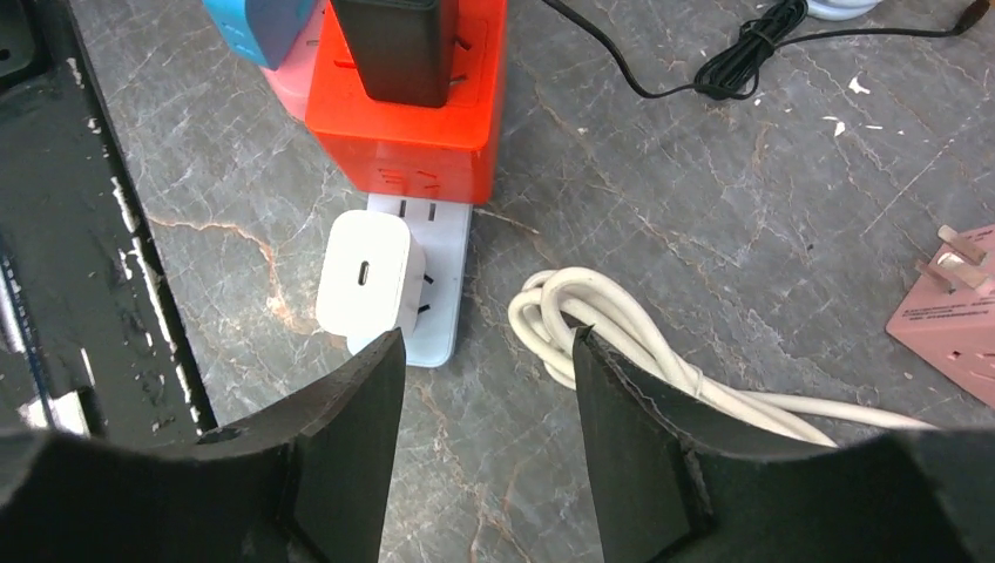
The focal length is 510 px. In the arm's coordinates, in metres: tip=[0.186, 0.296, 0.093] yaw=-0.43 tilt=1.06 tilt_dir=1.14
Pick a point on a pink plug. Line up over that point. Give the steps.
Pink plug: pixel (941, 323)
Spot straight below the gripper: (489, 351)
Offset right in the picture ≈ 0.186 m
Offset up in the picture ≈ 0.010 m
Picture right, in the arm's axes = (cos(yaw), sin(yaw)) = (cos(-0.43), sin(-0.43)) = (0.909, -0.417)
Picture up, in the arm's axes = (-sin(yaw), cos(yaw)) = (0.417, 0.909)
Move = offset right * picture right + offset up * picture up = 0.186 * (0.909, -0.417) + 0.010 * (0.417, 0.909) = (0.173, -0.068) m
New position = tip + move = (0.186, 0.296) + (0.173, -0.068) = (0.359, 0.228) m
Distance to move = sqrt(0.173^2 + (-0.068)^2) = 0.186 m
Lined up already (within 0.02 m)? 0.186 >= 0.02, so no
